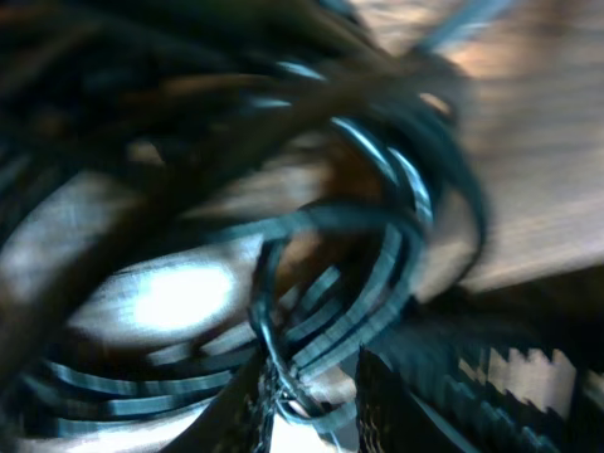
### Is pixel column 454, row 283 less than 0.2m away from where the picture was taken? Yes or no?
yes

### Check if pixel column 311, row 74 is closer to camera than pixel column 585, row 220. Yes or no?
yes

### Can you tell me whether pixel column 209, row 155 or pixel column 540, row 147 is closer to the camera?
pixel column 209, row 155

